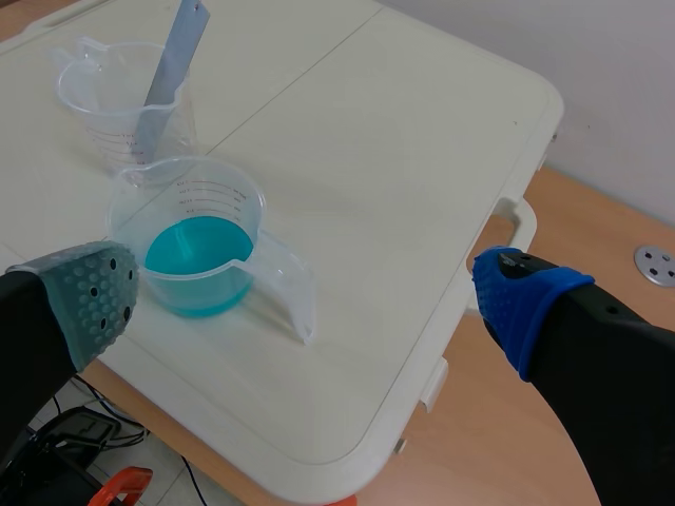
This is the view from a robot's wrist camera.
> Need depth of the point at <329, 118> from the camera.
Depth: 44.3 centimetres.
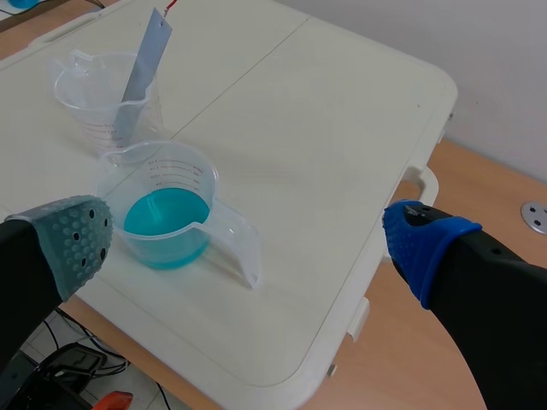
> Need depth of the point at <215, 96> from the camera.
Depth: 45.1 centimetres.
